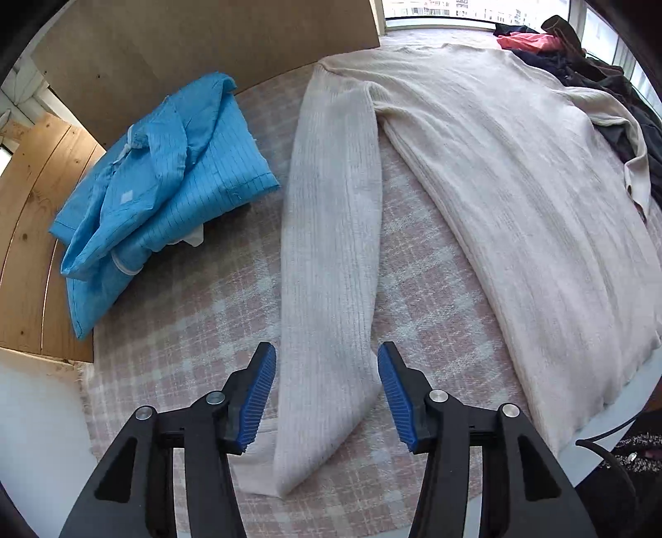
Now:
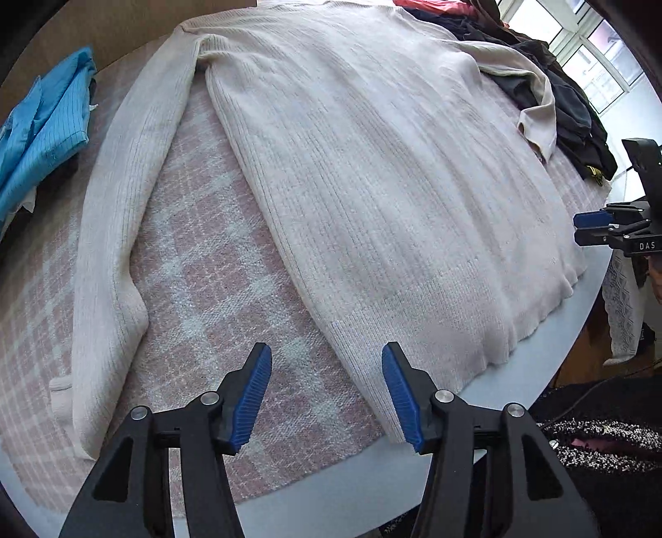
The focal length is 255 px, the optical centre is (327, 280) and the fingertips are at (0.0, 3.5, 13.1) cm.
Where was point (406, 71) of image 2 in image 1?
[548, 140]
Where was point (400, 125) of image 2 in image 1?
[561, 207]
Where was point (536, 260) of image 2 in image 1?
[640, 321]
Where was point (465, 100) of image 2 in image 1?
[592, 169]
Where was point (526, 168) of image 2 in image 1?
[634, 231]
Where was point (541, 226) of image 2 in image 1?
[644, 288]
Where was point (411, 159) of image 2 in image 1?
[574, 244]
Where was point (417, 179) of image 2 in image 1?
[578, 262]
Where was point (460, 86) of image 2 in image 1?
[587, 154]
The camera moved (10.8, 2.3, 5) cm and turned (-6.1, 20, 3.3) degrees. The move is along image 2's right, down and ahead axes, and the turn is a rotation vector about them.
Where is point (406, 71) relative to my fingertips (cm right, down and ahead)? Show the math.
Match in image 1: (548, 140)
Lens distortion: too large to triangulate
Estimated depth ≈ 16.9 cm
Right of the camera ≈ 7.3 cm
Down from the camera ≈ -19.4 cm
Offset = (right, down, depth) - fingertips = (7.3, -19.4, 16.9) - (0.0, 3.5, 13.1) = (7.3, -22.9, 3.8) cm
Would closing now pinch that exact spot? no
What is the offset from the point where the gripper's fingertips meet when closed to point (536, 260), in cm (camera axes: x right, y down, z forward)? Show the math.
Match in image 1: (640, 321)
Lens distortion: too large to triangulate
Estimated depth ≈ 14.1 cm
Right of the camera ≈ 15.4 cm
Down from the camera ≈ -1.4 cm
Offset = (right, down, depth) - fingertips = (15.4, -1.4, 14.1) - (0.0, 3.5, 13.1) = (15.4, -4.9, 1.0) cm
Would closing now pinch that exact spot? no
